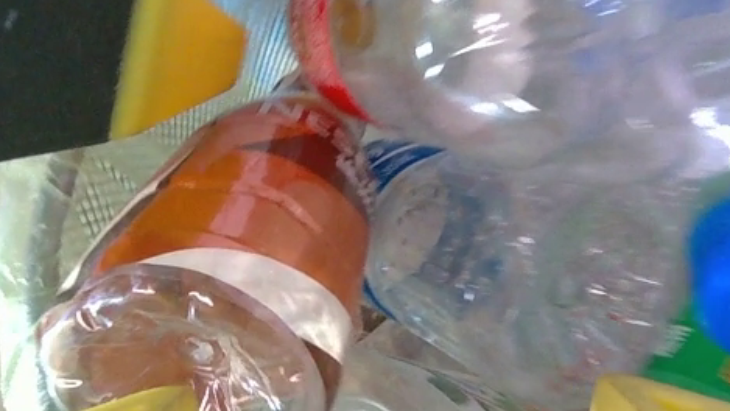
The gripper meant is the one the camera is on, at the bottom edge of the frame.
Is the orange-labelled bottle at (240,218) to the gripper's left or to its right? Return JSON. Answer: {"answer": "left"}
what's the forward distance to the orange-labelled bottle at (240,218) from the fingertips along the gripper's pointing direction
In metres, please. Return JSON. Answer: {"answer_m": 0.032}
